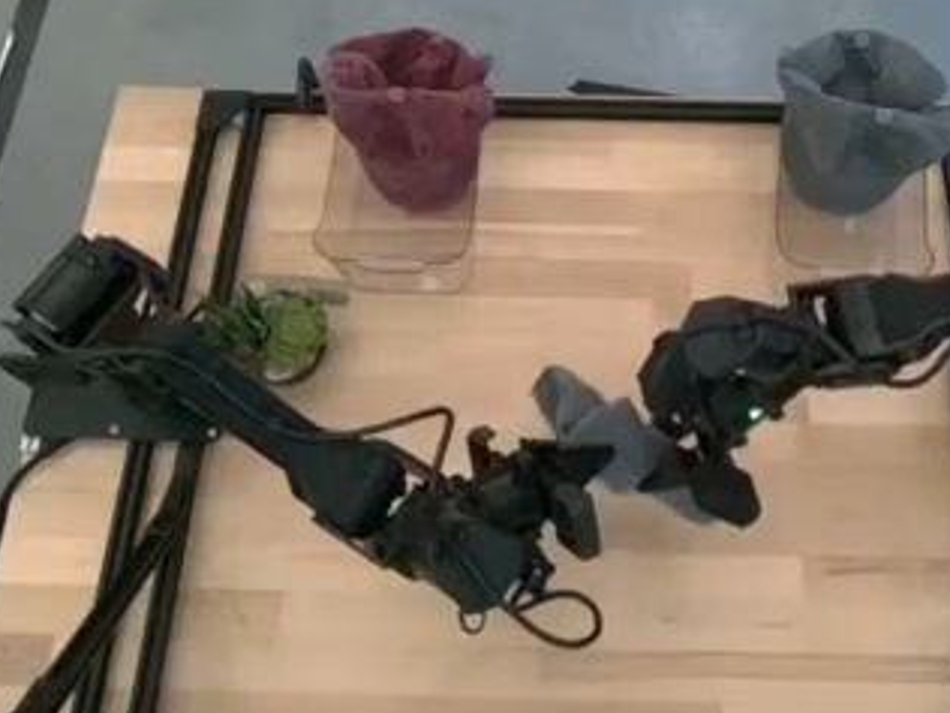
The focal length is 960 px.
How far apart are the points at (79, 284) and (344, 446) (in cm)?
21.9
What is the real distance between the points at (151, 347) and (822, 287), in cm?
49.2
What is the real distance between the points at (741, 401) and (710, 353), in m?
0.08
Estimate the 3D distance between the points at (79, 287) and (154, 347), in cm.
7.6
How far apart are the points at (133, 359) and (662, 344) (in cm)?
43.9
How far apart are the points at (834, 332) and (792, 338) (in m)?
0.04
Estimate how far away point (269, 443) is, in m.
0.69
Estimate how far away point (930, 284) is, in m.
0.72
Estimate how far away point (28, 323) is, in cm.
66.9
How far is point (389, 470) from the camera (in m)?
0.73
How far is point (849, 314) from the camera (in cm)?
73.1
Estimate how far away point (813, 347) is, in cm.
72.9
